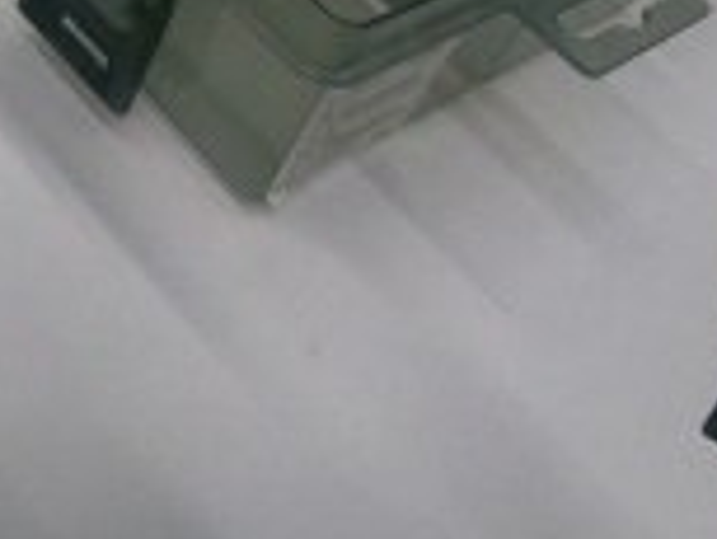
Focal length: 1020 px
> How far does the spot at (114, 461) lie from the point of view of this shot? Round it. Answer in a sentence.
The camera is separated from the spot at (114, 461) by 5 in.
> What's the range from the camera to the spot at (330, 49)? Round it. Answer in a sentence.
The spot at (330, 49) lies at roughly 5 in from the camera.
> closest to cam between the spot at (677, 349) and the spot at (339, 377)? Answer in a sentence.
In the depth comparison of the spot at (677, 349) and the spot at (339, 377), the closer one is the spot at (339, 377).
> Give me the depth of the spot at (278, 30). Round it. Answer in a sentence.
From the viewpoint of this photo, the spot at (278, 30) is 5 in away.
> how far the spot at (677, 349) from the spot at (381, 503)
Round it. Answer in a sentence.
In the real scene, the spot at (677, 349) and the spot at (381, 503) are separated by 3 in, point to point.
